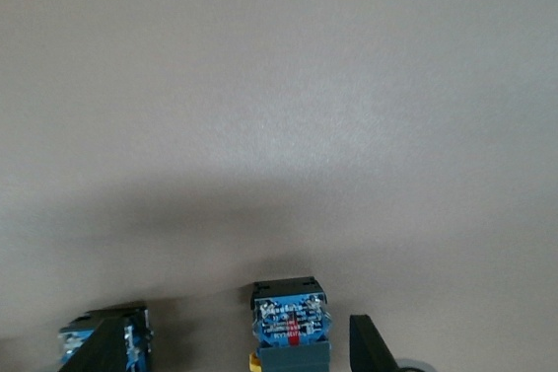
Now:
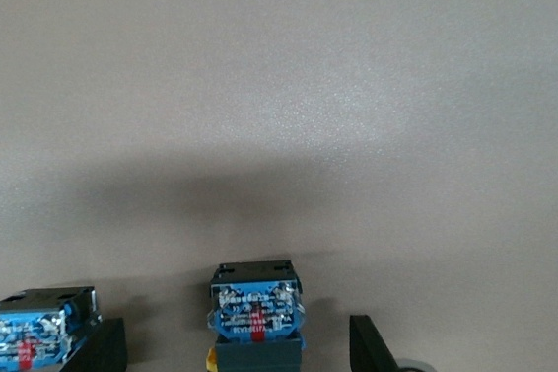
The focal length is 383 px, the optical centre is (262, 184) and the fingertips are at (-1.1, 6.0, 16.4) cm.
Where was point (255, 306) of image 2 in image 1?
[291, 315]
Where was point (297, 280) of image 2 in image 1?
[323, 292]
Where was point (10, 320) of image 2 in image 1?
[84, 336]
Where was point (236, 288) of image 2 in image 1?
[274, 301]
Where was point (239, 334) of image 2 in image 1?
[278, 340]
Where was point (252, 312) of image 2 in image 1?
[289, 320]
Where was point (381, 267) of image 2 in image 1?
[389, 265]
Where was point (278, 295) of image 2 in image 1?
[309, 305]
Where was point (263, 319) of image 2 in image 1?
[298, 325]
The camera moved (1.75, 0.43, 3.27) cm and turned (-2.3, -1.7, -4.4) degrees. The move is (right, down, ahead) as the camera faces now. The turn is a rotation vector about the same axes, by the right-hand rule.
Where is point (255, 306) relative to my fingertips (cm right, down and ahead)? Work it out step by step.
Match in image 1: (291, 315)
Lens distortion: small
With the camera's turn undone = (291, 315) rotated by (2.3, 1.7, 4.4) degrees = (293, 301)
Parallax in x = 293 - 255 = 38 px
Pixels from centre = 293 - 262 = 31 px
Depth = (focal length × move right - pixels from centre × move ahead) / parallax = (383 × 1.75 - 31 × 3.27) / 38 = (670.25 - 101.37) / 38 = 568.88 / 38 = 15.0 cm
Right of the camera = (x - centre x) × depth / focal length = (255 - 262) × 15.0 / 383 = -0.3 cm
Down from the camera = (y - centre y) × depth / focal length = (306 - 184) × 15.0 / 383 = 4.8 cm
From the fingertips = (right, down, depth) - fingertips = (-0.3, 4.8, 15.0) - (-1.1, 6.0, 16.4) = (0.8, -1.2, -1.4) cm
Between the fingers? maybe
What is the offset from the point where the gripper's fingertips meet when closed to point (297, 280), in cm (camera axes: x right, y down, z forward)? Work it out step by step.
Match in image 1: (323, 292)
Lens distortion: small
With the camera's turn undone = (323, 292) rotated by (2.3, 1.7, 4.4) degrees = (326, 281)
Parallax in x = 326 - 297 = 29 px
Pixels from centre = 326 - 262 = 64 px
Depth = (focal length × move right - pixels from centre × move ahead) / parallax = (383 × 1.75 - 64 × 3.27) / 29 = (670.25 - 209.28) / 29 = 460.97 / 29 = 15.9 cm
Right of the camera = (x - centre x) × depth / focal length = (297 - 262) × 15.9 / 383 = 1.5 cm
Down from the camera = (y - centre y) × depth / focal length = (280 - 184) × 15.9 / 383 = 4.0 cm
From the fingertips = (right, down, depth) - fingertips = (1.5, 4.0, 15.9) - (-1.1, 6.0, 16.4) = (2.6, -2.0, -0.5) cm
Between the fingers? no
